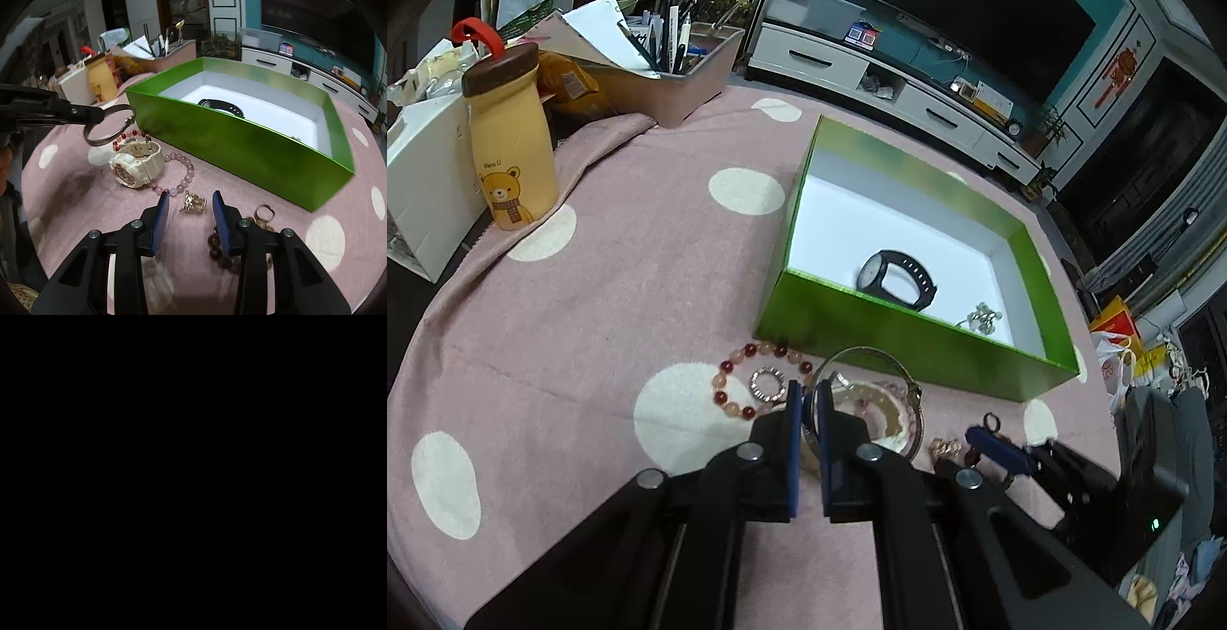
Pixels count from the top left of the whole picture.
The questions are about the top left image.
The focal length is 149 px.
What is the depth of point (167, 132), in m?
0.182
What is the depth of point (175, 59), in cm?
39.4
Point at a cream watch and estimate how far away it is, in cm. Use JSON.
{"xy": [135, 167], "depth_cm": 13.5}
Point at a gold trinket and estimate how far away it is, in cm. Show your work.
Location: (193, 206)
Endpoints: (184, 201), (204, 207)
Apparent size = √((204 - 184)² + (207 - 201)²) = 21 px
Actual size ≈ 2.0 cm
Depth = focal length · actual size / apparent size = 149 · 2.0 / 21 = 14.2 cm
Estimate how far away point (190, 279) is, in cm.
9.5
